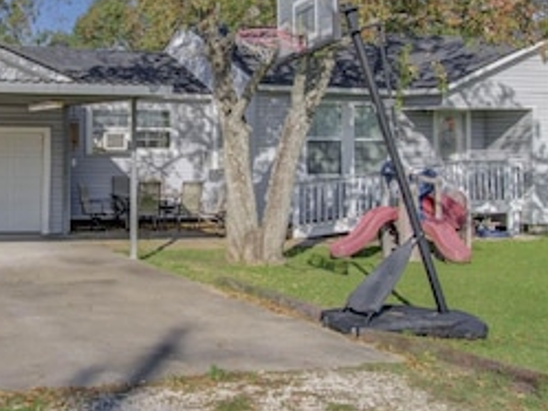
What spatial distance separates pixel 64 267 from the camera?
487 inches

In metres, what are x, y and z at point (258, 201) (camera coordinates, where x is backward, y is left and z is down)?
(-18.26, 0.32, -0.10)

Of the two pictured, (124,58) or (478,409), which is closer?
(478,409)

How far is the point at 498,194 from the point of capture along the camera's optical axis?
17826mm

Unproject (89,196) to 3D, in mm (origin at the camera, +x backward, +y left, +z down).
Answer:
(-18103, 3642, -164)

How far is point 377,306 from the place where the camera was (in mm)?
7979

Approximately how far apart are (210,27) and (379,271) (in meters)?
5.29

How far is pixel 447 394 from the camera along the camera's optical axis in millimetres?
6265

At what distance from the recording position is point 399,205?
14.3 metres

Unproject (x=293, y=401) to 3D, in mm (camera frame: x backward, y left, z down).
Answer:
(-5971, -107, 1206)

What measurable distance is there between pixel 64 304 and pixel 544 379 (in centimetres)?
494

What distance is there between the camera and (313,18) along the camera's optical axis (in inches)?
376

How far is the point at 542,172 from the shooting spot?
19.1 metres

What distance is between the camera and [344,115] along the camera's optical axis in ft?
60.2

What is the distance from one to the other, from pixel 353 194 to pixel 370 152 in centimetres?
188

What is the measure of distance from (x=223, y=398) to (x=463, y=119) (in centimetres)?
1470

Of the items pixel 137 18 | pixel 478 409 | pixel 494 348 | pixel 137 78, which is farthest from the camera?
pixel 137 78

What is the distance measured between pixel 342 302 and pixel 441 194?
5855mm

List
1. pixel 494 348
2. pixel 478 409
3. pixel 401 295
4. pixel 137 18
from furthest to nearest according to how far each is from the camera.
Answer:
1. pixel 137 18
2. pixel 401 295
3. pixel 494 348
4. pixel 478 409

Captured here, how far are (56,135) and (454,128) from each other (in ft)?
26.9

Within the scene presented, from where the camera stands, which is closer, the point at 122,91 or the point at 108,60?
the point at 122,91

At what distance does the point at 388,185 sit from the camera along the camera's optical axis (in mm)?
15991

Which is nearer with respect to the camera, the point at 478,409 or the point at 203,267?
the point at 478,409
